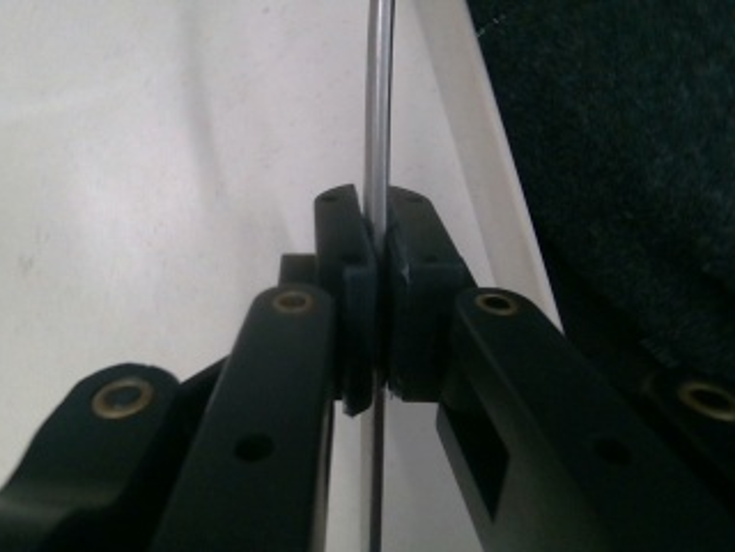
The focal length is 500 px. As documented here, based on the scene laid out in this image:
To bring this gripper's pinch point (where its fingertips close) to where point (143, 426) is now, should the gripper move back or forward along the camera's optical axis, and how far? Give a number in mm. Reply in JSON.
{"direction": "back", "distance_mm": 51}

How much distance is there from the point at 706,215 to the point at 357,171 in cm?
10.5

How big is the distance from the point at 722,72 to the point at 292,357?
16.9 centimetres

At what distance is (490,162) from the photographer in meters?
0.142

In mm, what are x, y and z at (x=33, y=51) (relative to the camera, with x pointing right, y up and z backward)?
(-94, 63, -133)

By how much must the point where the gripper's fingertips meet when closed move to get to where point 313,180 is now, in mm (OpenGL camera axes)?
(-13, 22, -33)

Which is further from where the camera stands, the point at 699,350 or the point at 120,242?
the point at 699,350

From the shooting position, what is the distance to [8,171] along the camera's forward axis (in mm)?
129

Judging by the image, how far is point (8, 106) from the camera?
0.429 feet

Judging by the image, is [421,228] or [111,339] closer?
[421,228]

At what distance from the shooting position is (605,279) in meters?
0.194

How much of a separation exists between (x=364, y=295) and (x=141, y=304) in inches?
3.08

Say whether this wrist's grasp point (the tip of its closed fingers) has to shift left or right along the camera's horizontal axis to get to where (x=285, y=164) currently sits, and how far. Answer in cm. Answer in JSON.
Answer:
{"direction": "left", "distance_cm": 2.0}

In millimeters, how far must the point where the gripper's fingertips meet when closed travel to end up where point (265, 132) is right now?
55

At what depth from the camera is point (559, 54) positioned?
0.551 feet

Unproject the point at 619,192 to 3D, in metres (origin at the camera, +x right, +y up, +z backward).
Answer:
(0.082, 0.027, -0.168)

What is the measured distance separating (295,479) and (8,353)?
0.118 metres

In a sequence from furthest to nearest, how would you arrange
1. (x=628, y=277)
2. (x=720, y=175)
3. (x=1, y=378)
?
1. (x=628, y=277)
2. (x=720, y=175)
3. (x=1, y=378)

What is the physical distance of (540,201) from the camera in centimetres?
18.8

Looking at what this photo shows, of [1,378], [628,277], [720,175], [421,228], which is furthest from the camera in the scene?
[628,277]

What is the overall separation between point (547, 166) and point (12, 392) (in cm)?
18.0

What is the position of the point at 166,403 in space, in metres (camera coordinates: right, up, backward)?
(-0.025, -0.016, -0.061)

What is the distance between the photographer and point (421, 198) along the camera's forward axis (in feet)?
0.334

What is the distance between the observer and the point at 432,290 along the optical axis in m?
0.082

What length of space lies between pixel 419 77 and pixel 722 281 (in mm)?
115

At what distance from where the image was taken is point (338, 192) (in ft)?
0.344

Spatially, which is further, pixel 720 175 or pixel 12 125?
pixel 720 175
